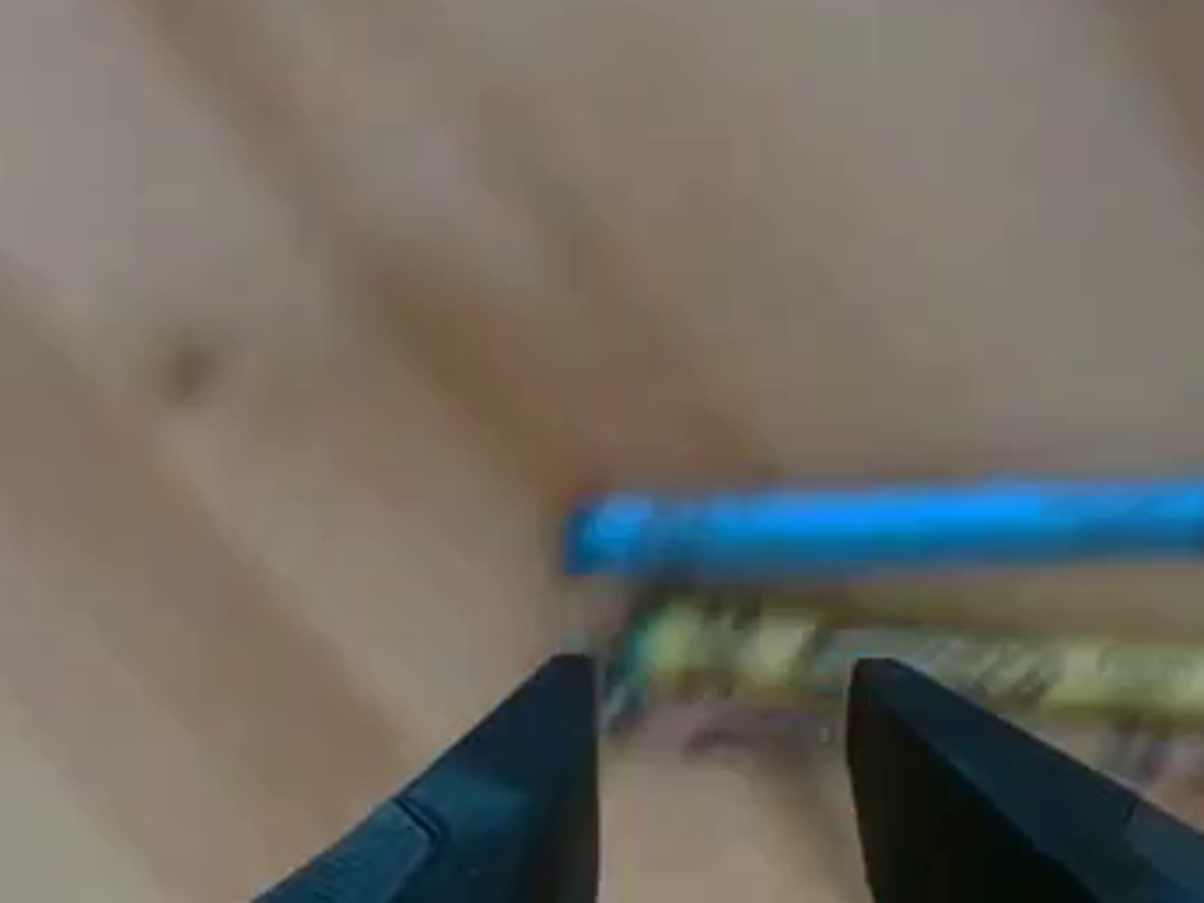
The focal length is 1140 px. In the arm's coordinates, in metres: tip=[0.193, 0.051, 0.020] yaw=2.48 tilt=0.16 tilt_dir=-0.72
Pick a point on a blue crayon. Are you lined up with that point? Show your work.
Blue crayon: at (981, 523)
Spot straight below the gripper: (767, 608)
Gap right in the image ~ 0.024 m
Gap up in the image ~ 0.012 m
Image right, in the arm's axes = (cos(yaw), sin(yaw)) = (cos(2.48), sin(2.48)) = (-0.789, 0.614)
Image up, in the arm's axes = (-sin(yaw), cos(yaw)) = (-0.614, -0.789)
Move = gap right * image right + gap up * image up = 0.024 * (-0.789, 0.614) + 0.012 * (-0.614, -0.789) = (-0.026, 0.005) m
Target = tip + move = (0.193, 0.051) + (-0.026, 0.005) = (0.167, 0.056) m
Length of the move = sqrt((-0.026)**2 + 0.005**2) = 0.026 m
Lined up (within 0.02 m)? 0.026 >= 0.02, so no
